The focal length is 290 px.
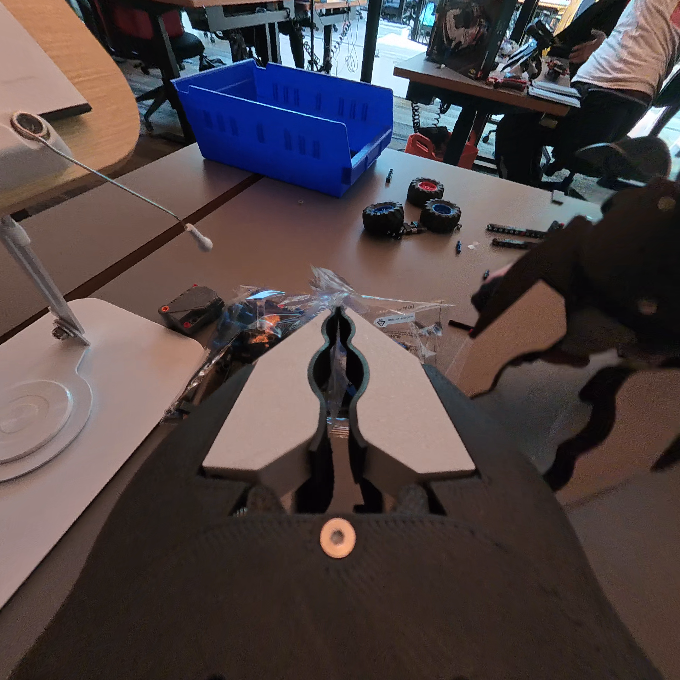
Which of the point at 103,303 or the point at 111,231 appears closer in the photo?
the point at 103,303

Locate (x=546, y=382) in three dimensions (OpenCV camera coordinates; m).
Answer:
(0.202, 0.041, 0.279)

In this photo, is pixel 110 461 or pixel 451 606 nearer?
pixel 451 606

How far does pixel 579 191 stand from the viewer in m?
2.058

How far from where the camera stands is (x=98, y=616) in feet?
0.135

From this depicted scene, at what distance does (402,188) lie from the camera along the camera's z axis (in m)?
0.494

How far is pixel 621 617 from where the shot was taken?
178 mm

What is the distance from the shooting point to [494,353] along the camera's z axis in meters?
0.139

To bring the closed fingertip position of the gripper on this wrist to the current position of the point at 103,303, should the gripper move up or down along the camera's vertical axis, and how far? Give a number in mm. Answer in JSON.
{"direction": "up", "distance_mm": 21}

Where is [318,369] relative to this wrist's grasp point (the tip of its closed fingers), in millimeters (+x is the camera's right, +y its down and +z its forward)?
(-8, 26, -51)

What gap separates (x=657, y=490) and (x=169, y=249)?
20.81 inches

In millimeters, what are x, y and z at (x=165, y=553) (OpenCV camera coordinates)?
(-29, 35, 47)

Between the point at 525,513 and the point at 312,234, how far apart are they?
1.272ft

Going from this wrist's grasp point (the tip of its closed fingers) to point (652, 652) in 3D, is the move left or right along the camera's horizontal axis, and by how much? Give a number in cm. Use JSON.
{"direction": "right", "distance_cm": 18.6}

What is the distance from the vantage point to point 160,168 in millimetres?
468

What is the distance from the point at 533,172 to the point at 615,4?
109.6 cm

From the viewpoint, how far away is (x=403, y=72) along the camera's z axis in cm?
128.8

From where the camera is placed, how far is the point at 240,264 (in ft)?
1.130

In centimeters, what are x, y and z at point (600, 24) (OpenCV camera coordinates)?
(157.4, -190.4, 172.4)

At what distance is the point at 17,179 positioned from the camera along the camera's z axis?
12.6 cm

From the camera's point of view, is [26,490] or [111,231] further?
[111,231]

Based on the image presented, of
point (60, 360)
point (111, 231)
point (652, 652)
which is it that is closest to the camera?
point (652, 652)

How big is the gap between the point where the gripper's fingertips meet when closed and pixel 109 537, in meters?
0.120

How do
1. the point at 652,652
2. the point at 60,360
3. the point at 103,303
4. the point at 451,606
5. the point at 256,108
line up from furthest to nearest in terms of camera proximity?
the point at 256,108, the point at 103,303, the point at 60,360, the point at 652,652, the point at 451,606

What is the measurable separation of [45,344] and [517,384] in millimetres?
435

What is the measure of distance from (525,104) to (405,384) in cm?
163.1

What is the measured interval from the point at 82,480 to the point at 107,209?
363mm
